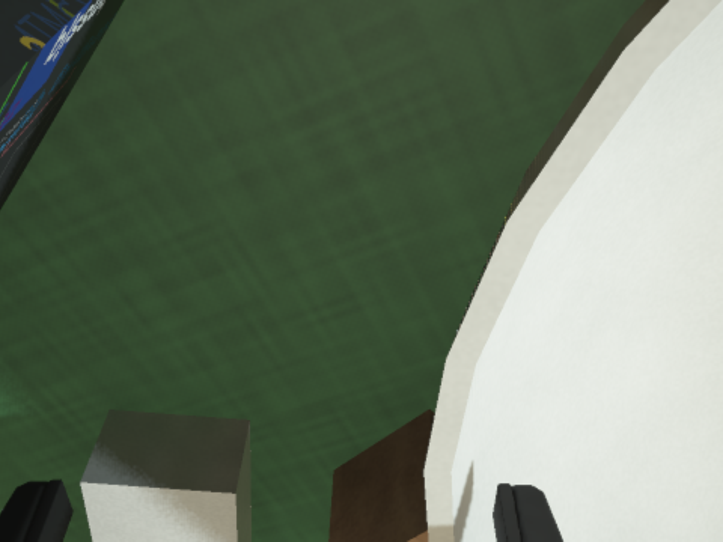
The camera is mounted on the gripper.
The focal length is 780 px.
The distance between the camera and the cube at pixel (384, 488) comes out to 15 cm.
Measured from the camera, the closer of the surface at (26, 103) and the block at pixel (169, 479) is the surface at (26, 103).
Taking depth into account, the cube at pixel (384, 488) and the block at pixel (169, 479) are 4 cm apart.
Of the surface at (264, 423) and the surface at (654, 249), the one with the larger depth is the surface at (264, 423).
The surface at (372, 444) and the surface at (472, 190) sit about 6 cm from each other.
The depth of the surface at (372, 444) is 16 cm.
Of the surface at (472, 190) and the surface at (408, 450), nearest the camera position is the surface at (472, 190).
